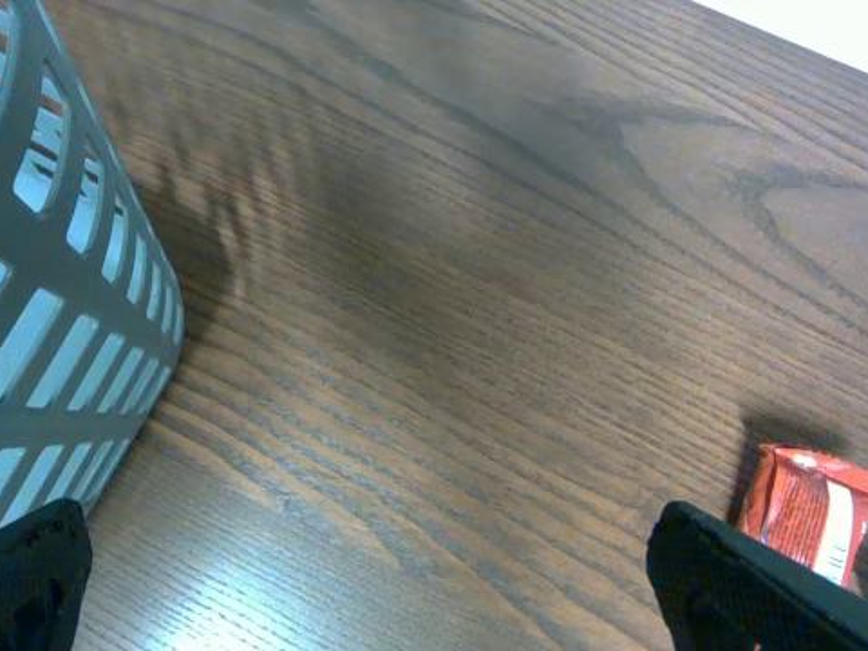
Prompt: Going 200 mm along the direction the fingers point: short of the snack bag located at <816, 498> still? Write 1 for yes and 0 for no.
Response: 0

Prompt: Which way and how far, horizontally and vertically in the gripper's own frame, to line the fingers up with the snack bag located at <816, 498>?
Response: The gripper should go 190 mm to the right and 101 mm down.

